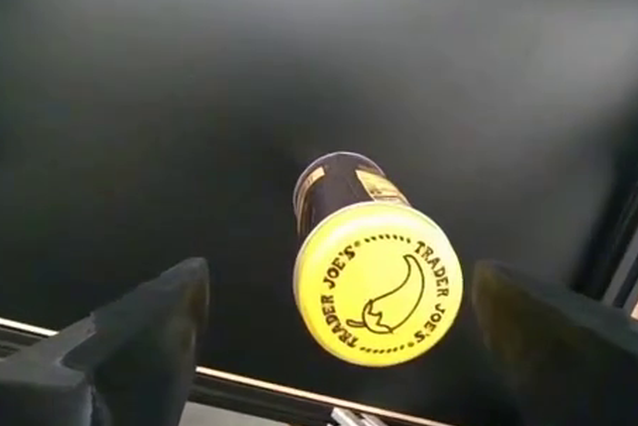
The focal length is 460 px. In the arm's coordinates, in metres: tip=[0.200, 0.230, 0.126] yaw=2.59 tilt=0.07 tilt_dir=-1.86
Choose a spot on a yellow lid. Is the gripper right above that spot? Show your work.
Yellow lid: at (378, 268)
Going straight down, the gripper lands at: (339, 240)
Error right in the picture ≈ 0.011 m
Error up in the picture ≈ -0.008 m
Picture right, in the arm's axes = (cos(yaw), sin(yaw)) = (cos(2.59), sin(2.59)) = (-0.852, 0.524)
Picture up, in the arm's axes = (-sin(yaw), cos(yaw)) = (-0.524, -0.852)
Move = error right · picture right + error up · picture up = 0.011 · (-0.852, 0.524) + (-0.008) · (-0.524, -0.852) = (-0.005, 0.013) m
Target = tip + move = (0.200, 0.230) + (-0.005, 0.013) = (0.195, 0.243) m
Length of the move = √((-0.005)² + 0.013²) = 0.014 m
Lined up (within 0.02 m)? 0.014 < 0.02, so yes
